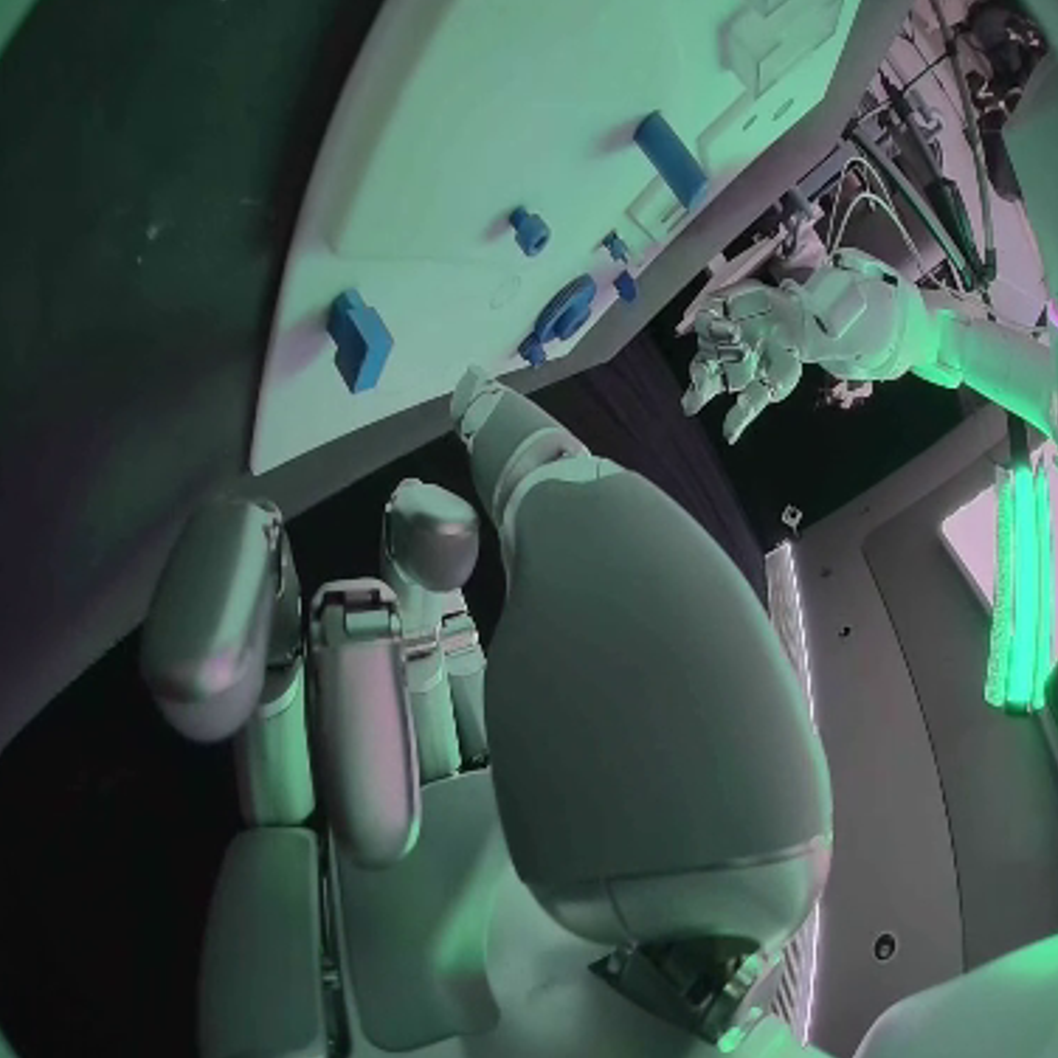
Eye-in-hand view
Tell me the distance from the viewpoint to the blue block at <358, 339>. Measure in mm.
118
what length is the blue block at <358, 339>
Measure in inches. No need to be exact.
1
